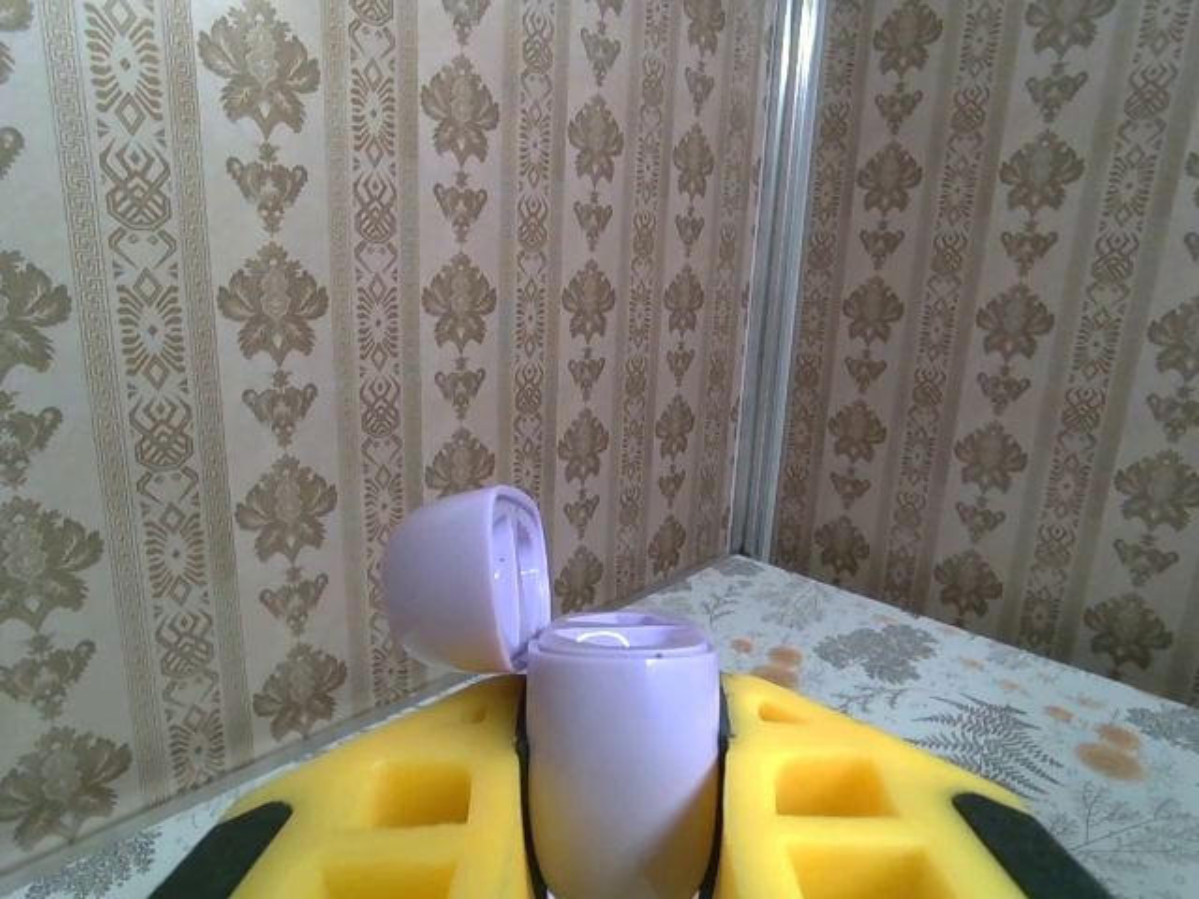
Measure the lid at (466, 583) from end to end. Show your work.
Physical span ≈ 2.0 cm
Edges: (466, 493), (466, 669)
Apparent span = 669 − 493 = 176 px
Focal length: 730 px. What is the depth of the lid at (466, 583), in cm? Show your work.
Distance = focal length × physical span / apparent span = 730 × 2.0 / 176 = 8.3 cm
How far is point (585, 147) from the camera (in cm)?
61.5
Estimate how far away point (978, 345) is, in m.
0.720
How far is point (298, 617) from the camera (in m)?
0.506
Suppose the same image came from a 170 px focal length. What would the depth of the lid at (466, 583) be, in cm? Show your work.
Distance = focal length × physical span / apparent span = 170 × 2.0 / 176 = 1.9 cm
